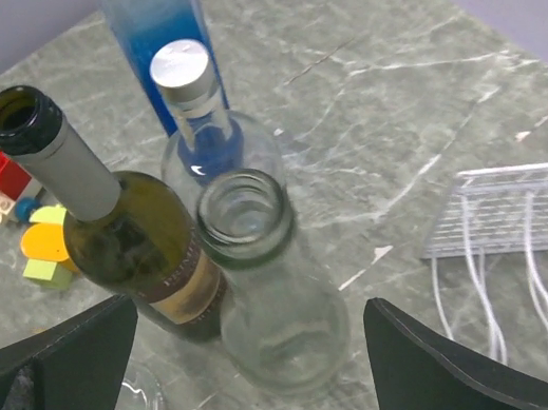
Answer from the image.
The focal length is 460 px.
Scanning the camera image from right to left, does the bottle at (129, 231) show up earlier than the gripper? -> no
If the camera image were accidentally flipped horizontally once, which side of the gripper would the yellow-green block at (45, 273) be on, left or right? -> right
If the yellow-green block at (45, 273) is to end up where the bottle at (129, 231) is now, must it go left or right in the camera view? -> right
If the lens is focused on the bottle at (129, 231), should I tell the photographer to turn the focus farther or nearer to sharpen the yellow-green block at (45, 273)? -> farther
If a cord tied at the lens exactly reached the yellow-green block at (45, 273), would it be too short for the bottle at (129, 231)? -> no
